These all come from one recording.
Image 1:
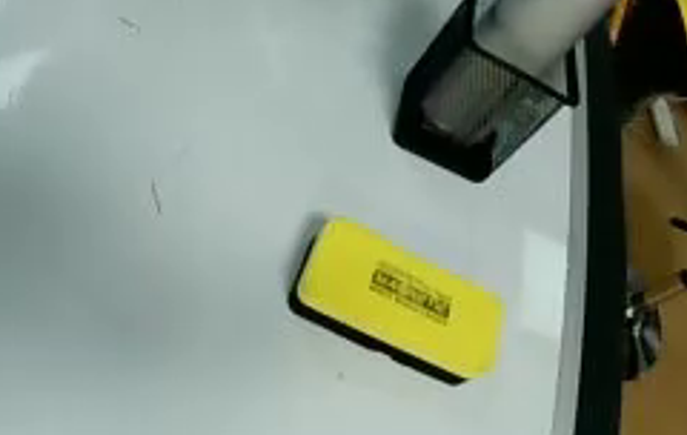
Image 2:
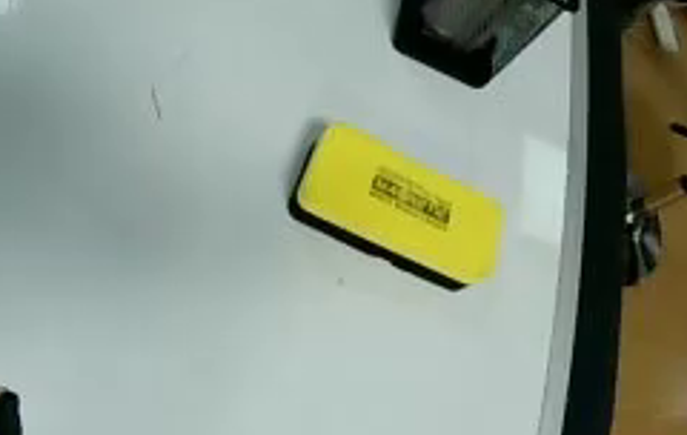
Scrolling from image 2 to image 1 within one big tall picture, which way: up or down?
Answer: Up.
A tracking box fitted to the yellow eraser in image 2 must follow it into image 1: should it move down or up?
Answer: Down.
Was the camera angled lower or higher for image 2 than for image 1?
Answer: Lower.
